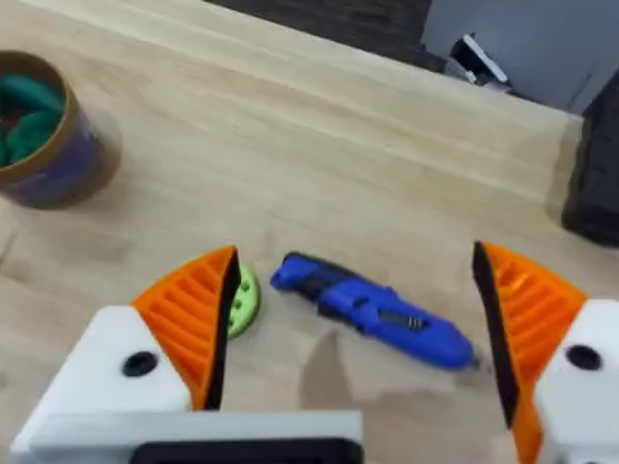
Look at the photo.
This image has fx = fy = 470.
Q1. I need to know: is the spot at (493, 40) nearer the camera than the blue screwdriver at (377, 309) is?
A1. no

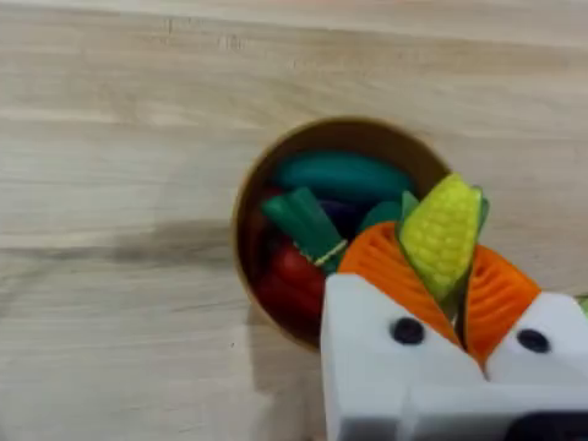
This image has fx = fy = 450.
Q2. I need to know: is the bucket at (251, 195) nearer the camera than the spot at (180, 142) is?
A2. yes

